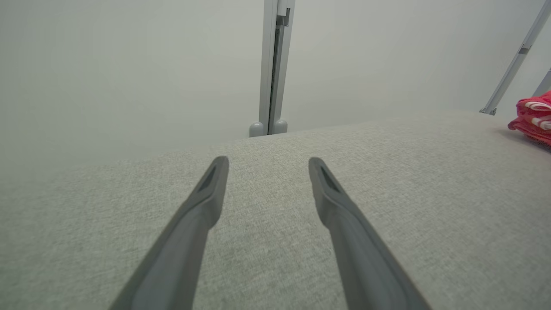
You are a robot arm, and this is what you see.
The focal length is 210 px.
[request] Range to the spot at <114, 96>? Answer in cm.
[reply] It's 40.5cm away.
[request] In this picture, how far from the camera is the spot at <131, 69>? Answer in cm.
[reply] The spot at <131, 69> sits about 39.4cm away.
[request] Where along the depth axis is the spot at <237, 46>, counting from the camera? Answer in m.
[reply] The spot at <237, 46> sits about 0.446m away.
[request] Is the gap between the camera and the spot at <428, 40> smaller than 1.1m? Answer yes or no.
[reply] Yes.
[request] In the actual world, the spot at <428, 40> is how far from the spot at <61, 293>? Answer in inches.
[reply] Close to 35.1in.
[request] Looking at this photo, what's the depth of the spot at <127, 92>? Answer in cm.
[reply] 41.1cm, roughly.
